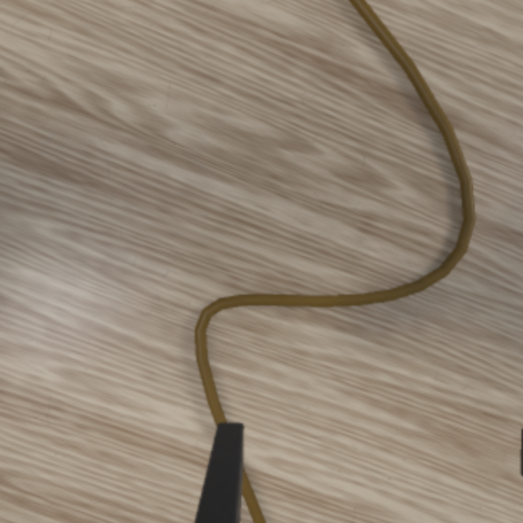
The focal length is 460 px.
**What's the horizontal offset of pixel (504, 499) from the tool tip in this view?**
Right 10.1 centimetres.

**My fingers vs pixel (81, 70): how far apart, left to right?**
Left 12.0 centimetres.

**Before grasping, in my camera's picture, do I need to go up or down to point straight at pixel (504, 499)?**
Down.

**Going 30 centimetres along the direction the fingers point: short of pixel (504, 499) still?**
Nope.

